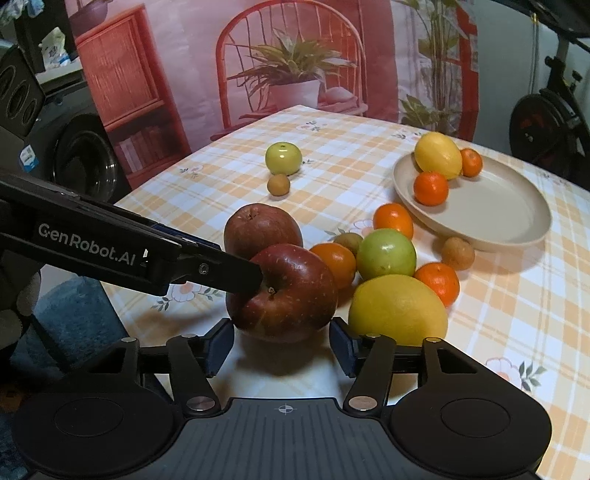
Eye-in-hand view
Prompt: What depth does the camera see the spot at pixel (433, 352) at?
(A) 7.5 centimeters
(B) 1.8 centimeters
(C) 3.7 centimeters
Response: A

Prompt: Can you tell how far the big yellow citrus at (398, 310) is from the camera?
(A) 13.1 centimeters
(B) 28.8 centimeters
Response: A

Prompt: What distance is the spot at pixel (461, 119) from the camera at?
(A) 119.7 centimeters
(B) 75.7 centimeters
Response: B

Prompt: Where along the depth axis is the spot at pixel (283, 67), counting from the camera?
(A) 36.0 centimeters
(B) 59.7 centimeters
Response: B

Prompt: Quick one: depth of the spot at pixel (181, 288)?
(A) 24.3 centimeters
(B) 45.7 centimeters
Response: A

